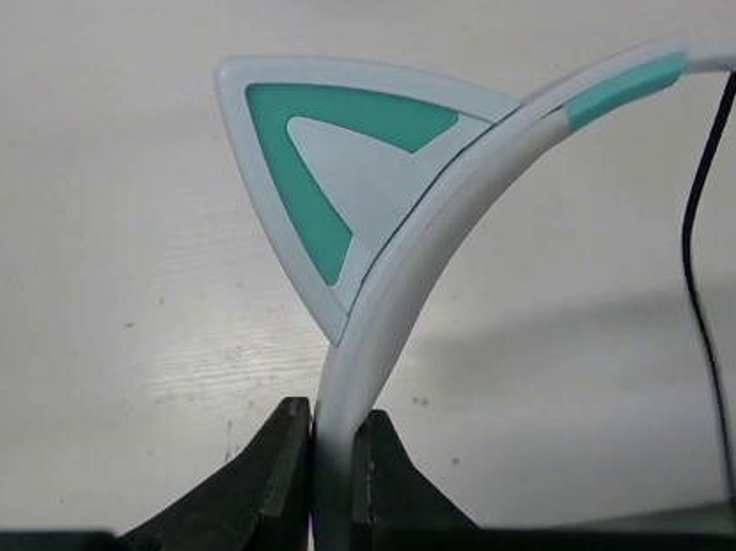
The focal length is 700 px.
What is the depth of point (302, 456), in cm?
11.3
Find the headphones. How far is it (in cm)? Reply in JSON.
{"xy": [373, 165], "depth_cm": 12.2}
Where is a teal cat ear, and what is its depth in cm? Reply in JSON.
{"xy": [341, 142], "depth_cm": 12.2}
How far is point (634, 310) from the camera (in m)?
0.402
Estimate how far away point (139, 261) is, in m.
0.443
